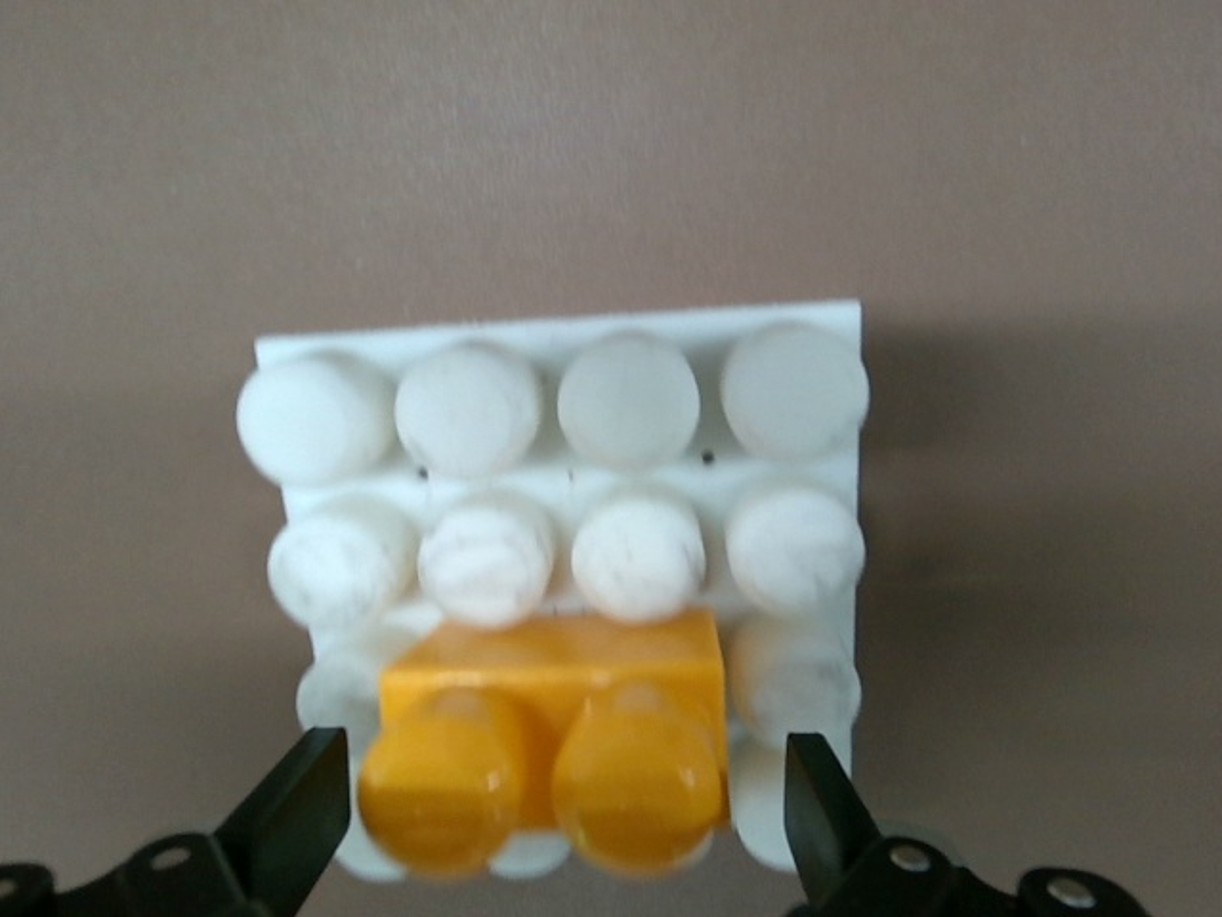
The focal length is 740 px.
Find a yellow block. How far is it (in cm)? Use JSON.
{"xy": [579, 726], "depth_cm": 12.6}
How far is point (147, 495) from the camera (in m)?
0.175
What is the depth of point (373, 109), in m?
0.149
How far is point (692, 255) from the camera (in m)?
0.154
